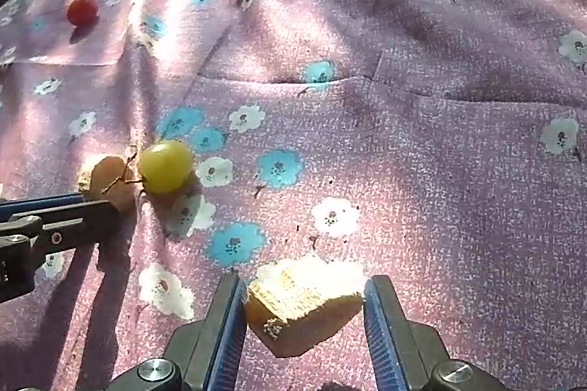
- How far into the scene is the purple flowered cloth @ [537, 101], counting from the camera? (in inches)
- 7.1 inches
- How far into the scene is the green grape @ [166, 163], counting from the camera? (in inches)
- 7.7 inches
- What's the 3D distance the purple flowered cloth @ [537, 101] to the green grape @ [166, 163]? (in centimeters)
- 17.4 centimeters
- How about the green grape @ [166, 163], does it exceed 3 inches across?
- no
